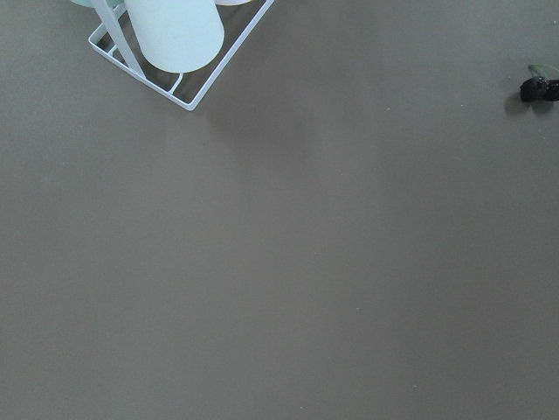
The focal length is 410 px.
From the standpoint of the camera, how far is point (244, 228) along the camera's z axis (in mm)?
418

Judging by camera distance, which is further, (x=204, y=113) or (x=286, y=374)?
(x=204, y=113)

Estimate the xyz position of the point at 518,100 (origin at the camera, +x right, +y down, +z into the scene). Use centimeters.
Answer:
(27.0, -12.7, 45.9)

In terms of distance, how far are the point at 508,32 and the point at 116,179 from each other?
47.5cm

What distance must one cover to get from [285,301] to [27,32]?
0.407 metres

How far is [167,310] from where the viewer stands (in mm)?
400

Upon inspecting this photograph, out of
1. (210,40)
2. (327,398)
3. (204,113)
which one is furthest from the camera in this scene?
(204,113)

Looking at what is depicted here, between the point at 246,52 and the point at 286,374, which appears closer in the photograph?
the point at 286,374

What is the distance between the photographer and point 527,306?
1.367 feet

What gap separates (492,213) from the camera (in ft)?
1.422

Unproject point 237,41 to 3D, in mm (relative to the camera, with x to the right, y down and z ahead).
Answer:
(-47, -189, 450)

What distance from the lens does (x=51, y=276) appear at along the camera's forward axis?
1.317ft

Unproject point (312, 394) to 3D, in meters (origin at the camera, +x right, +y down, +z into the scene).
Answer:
(0.031, 0.175, 0.392)

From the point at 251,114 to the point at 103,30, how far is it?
18.9cm

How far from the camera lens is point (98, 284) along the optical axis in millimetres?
402

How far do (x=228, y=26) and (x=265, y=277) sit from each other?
283 mm

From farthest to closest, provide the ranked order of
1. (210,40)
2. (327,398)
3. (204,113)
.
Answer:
(204,113) → (327,398) → (210,40)

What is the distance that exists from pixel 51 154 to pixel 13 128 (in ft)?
0.170

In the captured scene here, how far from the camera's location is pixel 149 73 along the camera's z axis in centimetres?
44.3

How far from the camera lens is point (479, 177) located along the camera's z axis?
1.445 ft

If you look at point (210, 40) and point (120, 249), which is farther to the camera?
point (120, 249)

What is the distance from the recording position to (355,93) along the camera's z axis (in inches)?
17.78

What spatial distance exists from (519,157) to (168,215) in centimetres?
38.5
